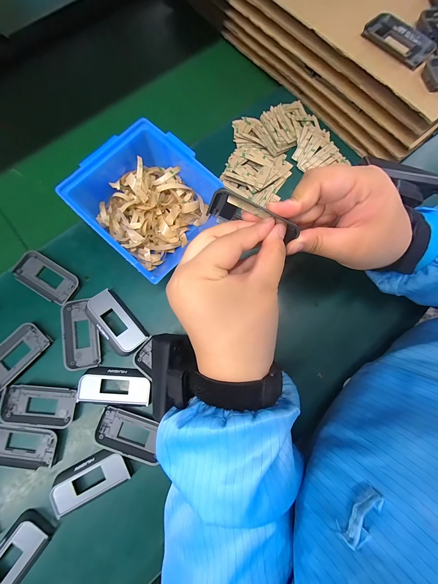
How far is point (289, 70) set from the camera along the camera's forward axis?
315 millimetres

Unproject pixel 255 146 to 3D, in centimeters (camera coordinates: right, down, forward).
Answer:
(4.8, -19.5, 30.4)

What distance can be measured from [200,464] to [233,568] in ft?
0.25

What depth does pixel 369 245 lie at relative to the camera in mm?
176

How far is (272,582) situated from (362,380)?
0.537ft

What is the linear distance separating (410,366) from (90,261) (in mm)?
342

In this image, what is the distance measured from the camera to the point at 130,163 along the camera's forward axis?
26.2cm

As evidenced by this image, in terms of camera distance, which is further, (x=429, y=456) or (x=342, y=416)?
(x=342, y=416)

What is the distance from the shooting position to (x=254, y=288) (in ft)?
0.51

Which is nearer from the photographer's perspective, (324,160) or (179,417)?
(179,417)

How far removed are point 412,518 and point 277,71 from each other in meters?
0.49

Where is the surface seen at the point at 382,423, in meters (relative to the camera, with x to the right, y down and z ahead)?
(0.119, 0.096, 0.166)

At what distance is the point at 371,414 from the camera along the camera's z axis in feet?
0.58

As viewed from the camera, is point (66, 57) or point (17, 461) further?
point (66, 57)

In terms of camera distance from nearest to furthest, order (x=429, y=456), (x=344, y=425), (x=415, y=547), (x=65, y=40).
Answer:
(x=415, y=547) → (x=429, y=456) → (x=344, y=425) → (x=65, y=40)

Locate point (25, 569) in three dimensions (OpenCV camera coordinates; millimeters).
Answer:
(-177, 254, 208)

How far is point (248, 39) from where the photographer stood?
0.33m

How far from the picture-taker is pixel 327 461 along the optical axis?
0.17m

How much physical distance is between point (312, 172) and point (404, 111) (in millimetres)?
191

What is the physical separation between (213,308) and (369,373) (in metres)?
0.17

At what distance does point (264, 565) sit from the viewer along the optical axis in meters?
0.16

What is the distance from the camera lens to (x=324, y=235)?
18.3 cm

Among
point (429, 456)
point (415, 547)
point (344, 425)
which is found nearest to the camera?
point (415, 547)
